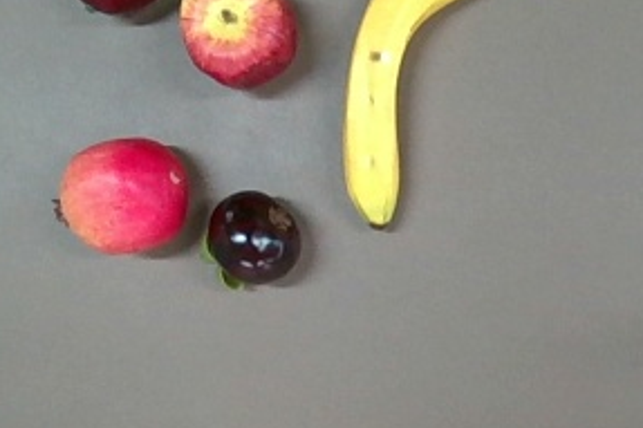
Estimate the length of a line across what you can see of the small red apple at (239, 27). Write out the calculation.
Actual size ≈ 6.8 cm
Endpoints: (186, 45), (292, 10)
Size in pixels = √((292 − 186)² + (45 − 10)²) = 112 px
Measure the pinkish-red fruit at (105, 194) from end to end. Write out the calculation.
Actual size ≈ 7.9 cm
Endpoints: (59, 194), (189, 194)
Size in pixels = 189 − 59 = 130 px
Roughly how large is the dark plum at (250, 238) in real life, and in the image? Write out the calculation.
Actual size ≈ 6.0 cm
Endpoints: (204, 238), (299, 238)
Size in pixels = 299 − 204 = 95 px
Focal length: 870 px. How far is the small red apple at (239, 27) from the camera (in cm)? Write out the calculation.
Distance from the camera = focal length × actual size ÷ size in pixels = 870 × 6.8 ÷ 112 = 52.8 cm
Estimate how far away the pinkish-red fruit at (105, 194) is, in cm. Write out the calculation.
Distance from the camera = focal length × actual size ÷ size in pixels = 870 × 7.9 ÷ 130 = 52.9 cm
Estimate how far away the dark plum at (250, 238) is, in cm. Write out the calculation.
Distance from the camera = focal length × actual size ÷ size in pixels = 870 × 6.0 ÷ 95 = 54.9 cm
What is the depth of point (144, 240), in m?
0.552
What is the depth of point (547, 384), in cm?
59.8
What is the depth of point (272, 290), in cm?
60.2
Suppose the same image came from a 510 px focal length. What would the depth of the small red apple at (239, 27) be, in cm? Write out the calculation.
Distance from the camera = focal length × actual size ÷ size in pixels = 510 × 6.8 ÷ 112 = 31.0 cm
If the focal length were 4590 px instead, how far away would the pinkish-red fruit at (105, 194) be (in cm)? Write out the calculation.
Distance from the camera = focal length × actual size ÷ size in pixels = 4590 × 7.9 ÷ 130 = 278.9 cm
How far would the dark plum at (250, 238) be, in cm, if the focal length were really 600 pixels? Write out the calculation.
Distance from the camera = focal length × actual size ÷ size in pixels = 600 × 6.0 ÷ 95 = 37.9 cm
